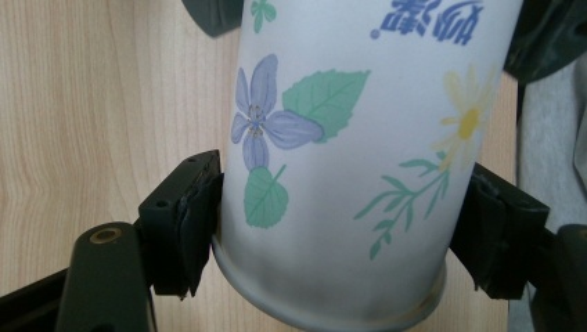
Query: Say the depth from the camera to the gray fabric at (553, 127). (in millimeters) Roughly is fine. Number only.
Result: 188
